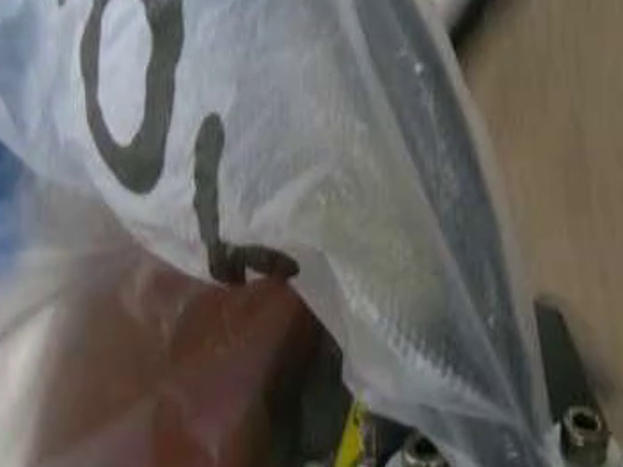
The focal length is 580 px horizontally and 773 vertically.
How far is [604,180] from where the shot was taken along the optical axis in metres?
0.390

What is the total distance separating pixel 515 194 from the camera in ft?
1.436

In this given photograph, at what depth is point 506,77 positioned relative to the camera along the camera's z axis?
1.530ft

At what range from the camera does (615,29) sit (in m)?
0.409

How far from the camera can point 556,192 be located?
1.357ft

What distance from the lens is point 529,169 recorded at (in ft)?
1.422

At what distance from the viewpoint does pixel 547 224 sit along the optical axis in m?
0.413
